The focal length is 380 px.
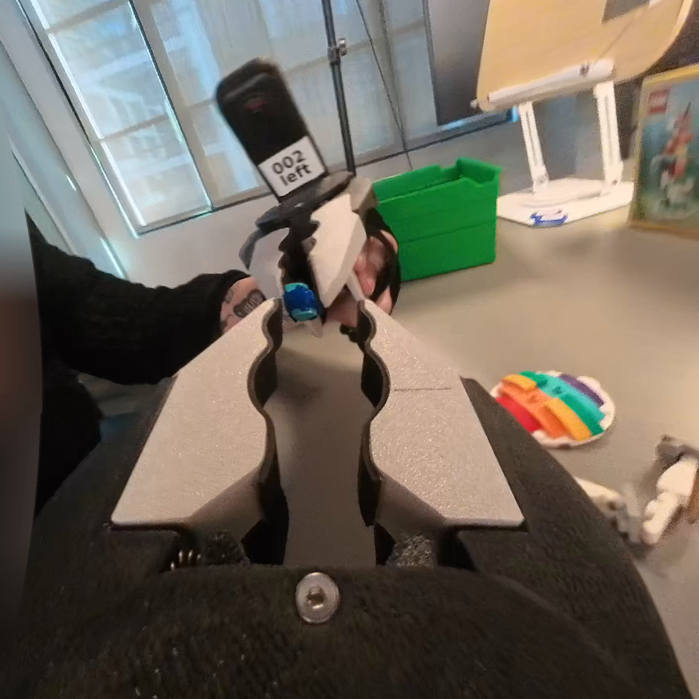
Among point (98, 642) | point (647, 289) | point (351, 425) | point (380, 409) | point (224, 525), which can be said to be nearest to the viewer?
point (98, 642)

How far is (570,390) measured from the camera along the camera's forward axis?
230 mm

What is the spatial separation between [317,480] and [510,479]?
0.173 m

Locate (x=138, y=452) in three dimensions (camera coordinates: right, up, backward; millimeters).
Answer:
(-43, -21, -73)

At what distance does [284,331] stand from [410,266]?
6.69 inches

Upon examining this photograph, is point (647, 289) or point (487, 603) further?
point (647, 289)

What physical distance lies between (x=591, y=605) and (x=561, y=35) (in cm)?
65.8

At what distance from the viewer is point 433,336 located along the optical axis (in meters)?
0.344

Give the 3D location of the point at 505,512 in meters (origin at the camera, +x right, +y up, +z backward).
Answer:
(0.026, -0.028, -0.068)

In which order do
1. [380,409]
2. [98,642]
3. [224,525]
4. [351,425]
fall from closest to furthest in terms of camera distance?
[98,642] < [224,525] < [380,409] < [351,425]

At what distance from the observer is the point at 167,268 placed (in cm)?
299.9

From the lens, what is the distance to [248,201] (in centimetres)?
275.6

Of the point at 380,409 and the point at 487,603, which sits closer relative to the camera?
the point at 487,603

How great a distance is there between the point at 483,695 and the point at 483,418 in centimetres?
5.0

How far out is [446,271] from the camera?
461 mm

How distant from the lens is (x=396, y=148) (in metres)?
2.644

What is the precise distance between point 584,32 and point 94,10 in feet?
10.435

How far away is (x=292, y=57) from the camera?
93.09 inches

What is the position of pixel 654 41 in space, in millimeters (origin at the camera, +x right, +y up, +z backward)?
(302, 308, -389)

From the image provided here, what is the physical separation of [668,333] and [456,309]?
0.155m

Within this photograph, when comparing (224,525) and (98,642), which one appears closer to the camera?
(98,642)

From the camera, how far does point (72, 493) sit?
6.5 cm

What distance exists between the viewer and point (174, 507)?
0.211 ft
